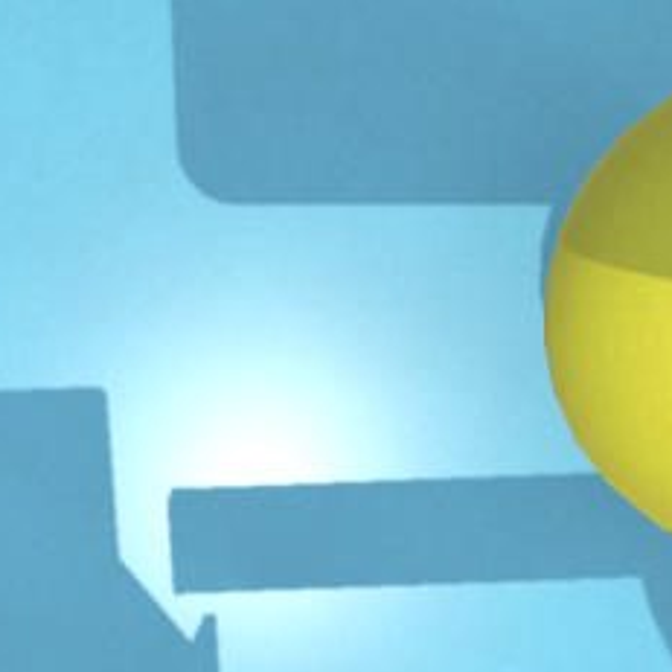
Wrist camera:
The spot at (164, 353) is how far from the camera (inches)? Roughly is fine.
4
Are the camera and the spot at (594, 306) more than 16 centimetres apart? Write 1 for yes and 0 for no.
0
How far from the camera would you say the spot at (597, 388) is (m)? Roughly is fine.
0.07
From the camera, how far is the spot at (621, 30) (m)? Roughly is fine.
0.10
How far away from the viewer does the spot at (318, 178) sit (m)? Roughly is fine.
0.10
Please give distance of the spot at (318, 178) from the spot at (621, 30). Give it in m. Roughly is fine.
0.03
